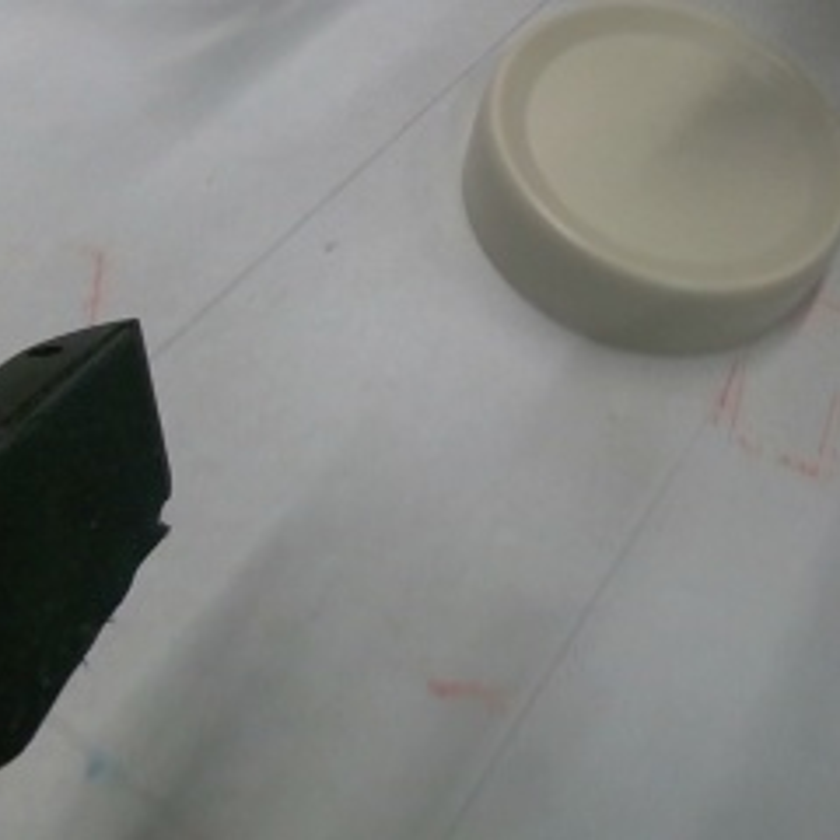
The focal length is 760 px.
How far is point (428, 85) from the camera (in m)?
0.180
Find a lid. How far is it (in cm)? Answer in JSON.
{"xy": [659, 166], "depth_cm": 15.6}
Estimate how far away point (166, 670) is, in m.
0.121
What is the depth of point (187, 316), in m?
0.146
